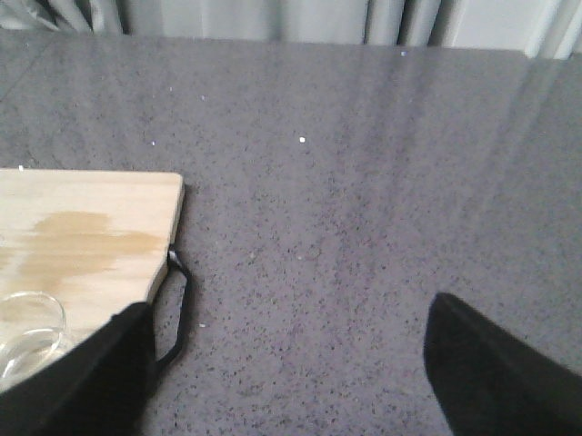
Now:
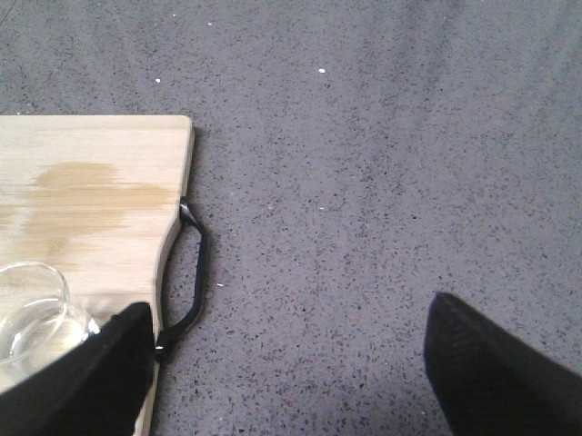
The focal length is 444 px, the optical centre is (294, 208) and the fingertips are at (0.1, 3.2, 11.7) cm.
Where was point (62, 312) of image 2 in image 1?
[54, 343]
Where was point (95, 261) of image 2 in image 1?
[85, 299]
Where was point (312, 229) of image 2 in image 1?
[290, 276]
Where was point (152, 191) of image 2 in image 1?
[142, 238]
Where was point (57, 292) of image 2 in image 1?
[53, 324]
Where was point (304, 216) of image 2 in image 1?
[283, 264]
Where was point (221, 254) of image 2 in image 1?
[204, 297]
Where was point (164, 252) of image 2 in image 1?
[151, 293]
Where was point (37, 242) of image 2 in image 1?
[31, 281]
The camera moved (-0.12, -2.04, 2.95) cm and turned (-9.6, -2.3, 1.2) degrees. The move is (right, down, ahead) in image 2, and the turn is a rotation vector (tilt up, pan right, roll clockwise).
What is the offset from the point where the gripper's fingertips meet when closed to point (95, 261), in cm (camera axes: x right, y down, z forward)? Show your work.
Match in image 1: (85, 299)
Lens distortion: small
Corrected for the turn = (85, 299) rotated by (9.6, 2.3, -1.2) degrees = (111, 226)
Disparity in y = 226 − 261 = -35 px
Pixels from centre = 226 − 208 = 18 px
Depth = (focal length × move down − pixels from centre × move ahead) ÷ disparity = (444 × (-2.04) − 18 × 2.95) ÷ (-35) = (-905.76 − 53.1) ÷ (-35) = -958.86 ÷ (-35) = 27.4 cm
Right of the camera ≈ -12.1 cm
Down from the camera ≈ 3.2 cm
From the fingertips = (right, down, depth) − fingertips = (-12.1, 3.2, 27.4) − (0.1, 3.2, 11.7) = (-12.2, 0.0, 15.7) cm
Between the fingers? no
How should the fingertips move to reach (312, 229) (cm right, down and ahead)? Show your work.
Match in image 1: (290, 276)
Lens distortion: small
Corrected for the turn = (290, 276) rotated by (9.6, 2.3, -1.2) degrees = (308, 201)
Disparity in y = 201 − 229 = -28 px
Pixels from centre = 201 − 208 = -7 px
Depth = (focal length × move down − pixels from centre × move ahead) ÷ disparity = (444 × (-2.04) − (-7) × 2.95) ÷ (-28) = (-905.76 − (-20.65)) ÷ (-28) = -885.11 ÷ (-28) = 31.6 cm
Right of the camera = (x − centre x) × depth ÷ focal length = (312 − 294) × 31.6 ÷ 444 = 1.3 cm
Down from the camera = (y − centre y) × depth ÷ focal length = (229 − 208) × 31.6 ÷ 444 = 1.5 cm
From the fingertips = (right, down, depth) − fingertips = (1.3, 1.5, 31.6) − (0.1, 3.2, 11.7) = (1.2, -1.7, 19.9) cm
Between the fingers? no
